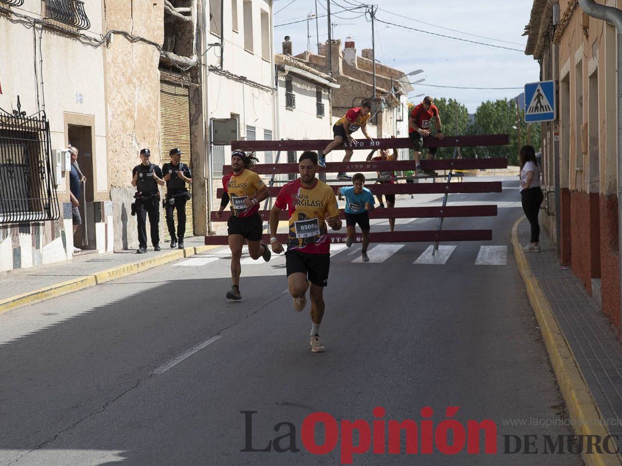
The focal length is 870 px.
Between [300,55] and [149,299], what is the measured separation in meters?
48.2

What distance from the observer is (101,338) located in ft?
29.3

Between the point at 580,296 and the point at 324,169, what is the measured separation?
266 inches

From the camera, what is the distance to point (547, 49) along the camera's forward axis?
21.2 meters

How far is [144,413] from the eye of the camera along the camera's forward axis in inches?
236

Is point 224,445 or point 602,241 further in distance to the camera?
point 602,241

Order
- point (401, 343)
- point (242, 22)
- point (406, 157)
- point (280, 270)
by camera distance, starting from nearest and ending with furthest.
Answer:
point (401, 343)
point (280, 270)
point (242, 22)
point (406, 157)

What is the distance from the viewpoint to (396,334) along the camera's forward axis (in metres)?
8.88

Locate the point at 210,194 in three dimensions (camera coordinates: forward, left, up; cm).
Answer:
(2280, 264, 101)

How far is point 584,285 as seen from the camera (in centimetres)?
1082

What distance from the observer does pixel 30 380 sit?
7.09 m

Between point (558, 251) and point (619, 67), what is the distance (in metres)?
6.73

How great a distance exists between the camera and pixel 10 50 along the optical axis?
46.2ft

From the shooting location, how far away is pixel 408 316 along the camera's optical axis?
10.0m

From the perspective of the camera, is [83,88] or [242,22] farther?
[242,22]

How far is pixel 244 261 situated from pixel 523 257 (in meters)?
5.30

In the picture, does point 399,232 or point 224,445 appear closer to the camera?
point 224,445

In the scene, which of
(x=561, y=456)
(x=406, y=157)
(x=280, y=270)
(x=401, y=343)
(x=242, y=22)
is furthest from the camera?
(x=406, y=157)

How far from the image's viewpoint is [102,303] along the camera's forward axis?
11565 mm

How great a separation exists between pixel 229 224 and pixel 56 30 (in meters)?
6.43

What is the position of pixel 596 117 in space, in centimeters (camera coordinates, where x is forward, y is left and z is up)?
(1039, -341, 138)

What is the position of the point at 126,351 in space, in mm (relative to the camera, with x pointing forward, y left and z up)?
(8201, 1754, -1126)

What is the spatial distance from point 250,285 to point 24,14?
6126 mm
